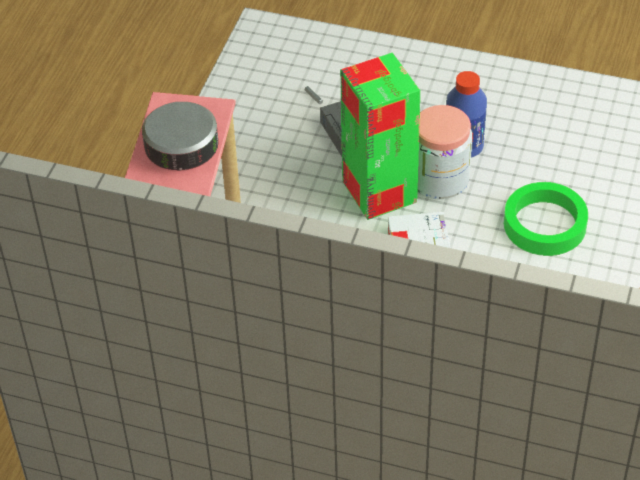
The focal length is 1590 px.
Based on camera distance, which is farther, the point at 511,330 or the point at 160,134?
the point at 160,134

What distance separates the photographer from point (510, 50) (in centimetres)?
346.6

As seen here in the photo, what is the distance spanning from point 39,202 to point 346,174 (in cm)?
62.0

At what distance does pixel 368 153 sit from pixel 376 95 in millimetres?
79

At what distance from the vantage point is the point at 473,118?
199.5 cm

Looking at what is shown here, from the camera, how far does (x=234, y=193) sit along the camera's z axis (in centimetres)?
196.1

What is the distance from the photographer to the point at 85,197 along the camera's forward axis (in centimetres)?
142.6

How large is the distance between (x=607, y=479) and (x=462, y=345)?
0.212 meters

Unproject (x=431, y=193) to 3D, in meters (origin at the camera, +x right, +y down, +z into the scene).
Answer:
(0.139, -0.058, 1.989)

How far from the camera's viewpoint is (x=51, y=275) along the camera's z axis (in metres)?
1.531

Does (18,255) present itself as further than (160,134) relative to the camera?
No

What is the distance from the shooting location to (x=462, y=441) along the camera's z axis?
152.5cm

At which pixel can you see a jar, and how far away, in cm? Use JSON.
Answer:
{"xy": [444, 152], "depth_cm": 193.7}

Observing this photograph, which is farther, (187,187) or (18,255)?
(187,187)

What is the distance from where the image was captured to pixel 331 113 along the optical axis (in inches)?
81.43

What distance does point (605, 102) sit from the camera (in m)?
2.110

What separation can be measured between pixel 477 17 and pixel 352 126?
169.9 cm

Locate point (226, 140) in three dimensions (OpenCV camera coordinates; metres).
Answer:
(-0.111, -0.118, 1.892)
